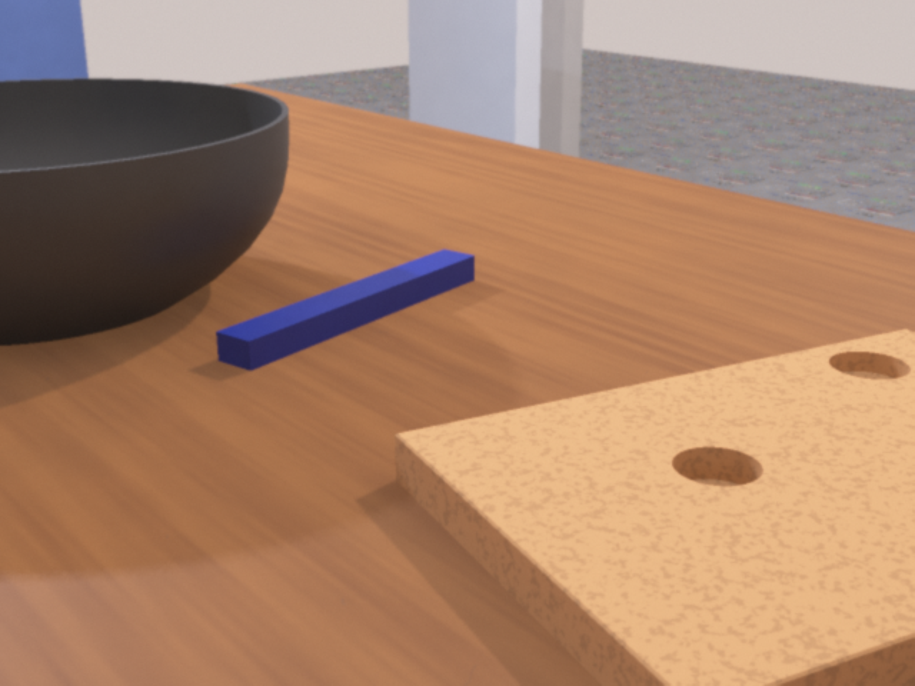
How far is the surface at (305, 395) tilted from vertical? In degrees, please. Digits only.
90
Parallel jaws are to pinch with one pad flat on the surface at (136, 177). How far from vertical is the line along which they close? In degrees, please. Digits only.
89
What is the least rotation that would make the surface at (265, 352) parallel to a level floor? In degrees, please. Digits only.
90
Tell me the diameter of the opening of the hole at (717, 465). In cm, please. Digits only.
2
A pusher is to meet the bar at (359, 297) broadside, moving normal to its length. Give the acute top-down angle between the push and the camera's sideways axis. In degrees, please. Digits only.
37
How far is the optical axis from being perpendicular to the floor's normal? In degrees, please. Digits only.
20
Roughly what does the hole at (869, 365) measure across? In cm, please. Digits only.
2
